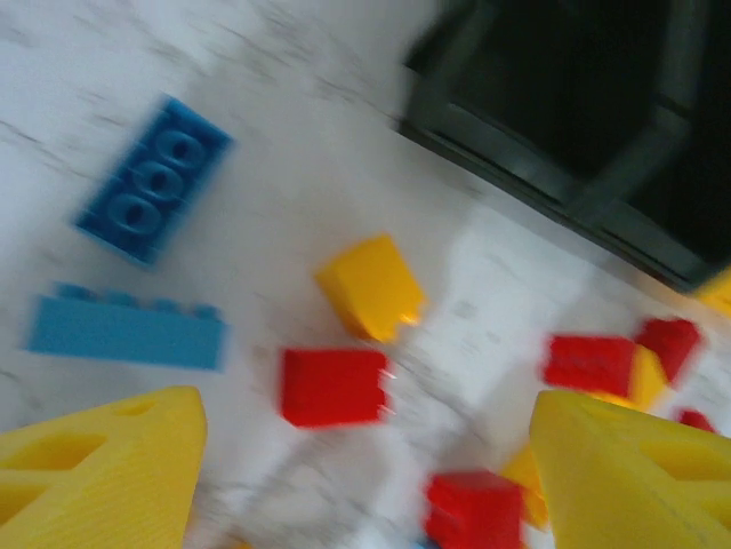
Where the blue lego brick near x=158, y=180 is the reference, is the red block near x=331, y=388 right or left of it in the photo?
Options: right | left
right

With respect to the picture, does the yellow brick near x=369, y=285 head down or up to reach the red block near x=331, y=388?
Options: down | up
down

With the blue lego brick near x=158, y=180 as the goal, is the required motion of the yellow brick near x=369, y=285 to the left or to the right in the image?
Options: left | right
left

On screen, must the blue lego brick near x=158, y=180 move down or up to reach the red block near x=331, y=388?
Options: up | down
down

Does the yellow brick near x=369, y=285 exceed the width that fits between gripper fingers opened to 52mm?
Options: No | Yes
No

